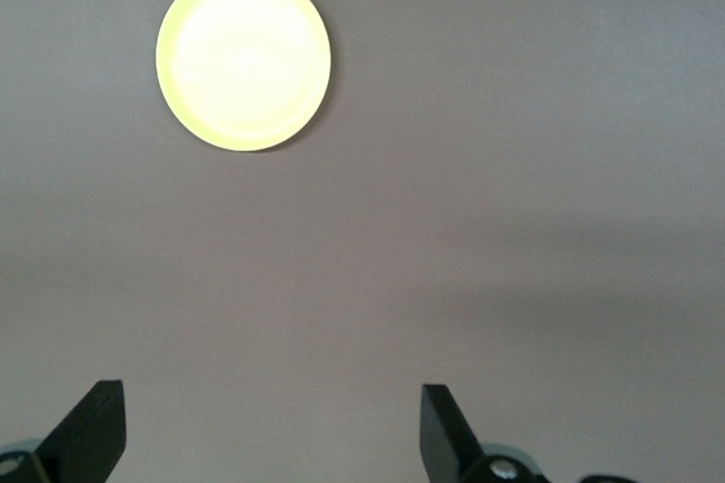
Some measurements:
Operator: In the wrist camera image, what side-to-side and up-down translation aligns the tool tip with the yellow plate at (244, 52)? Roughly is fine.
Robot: Left 58 mm, then up 185 mm.
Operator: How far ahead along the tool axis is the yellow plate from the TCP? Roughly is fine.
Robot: Around 397 mm.
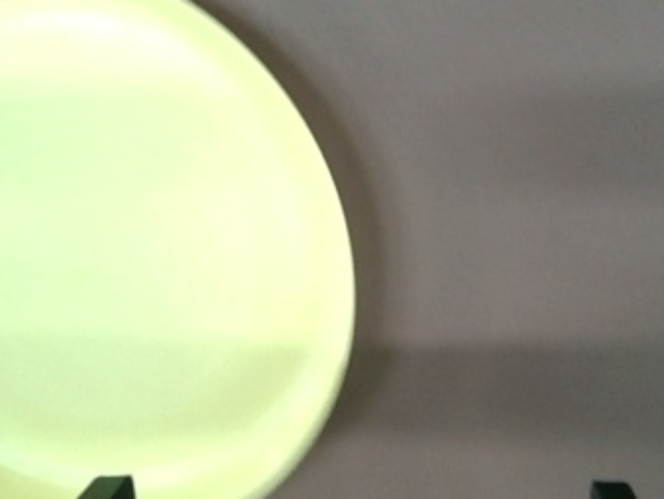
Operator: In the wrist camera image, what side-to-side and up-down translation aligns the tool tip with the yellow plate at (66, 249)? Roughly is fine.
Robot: Left 100 mm, then up 41 mm.
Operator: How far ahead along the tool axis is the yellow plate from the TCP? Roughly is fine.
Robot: Around 83 mm.
